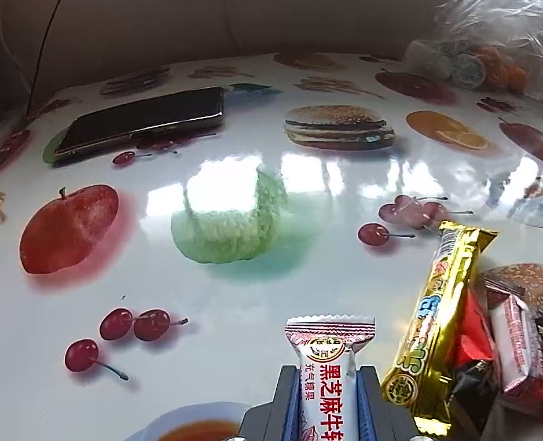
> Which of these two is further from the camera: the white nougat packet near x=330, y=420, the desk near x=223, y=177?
the desk
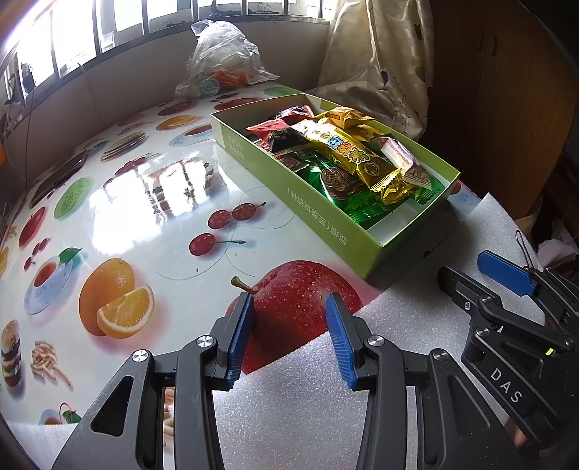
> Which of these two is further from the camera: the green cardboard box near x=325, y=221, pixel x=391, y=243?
the green cardboard box near x=325, y=221
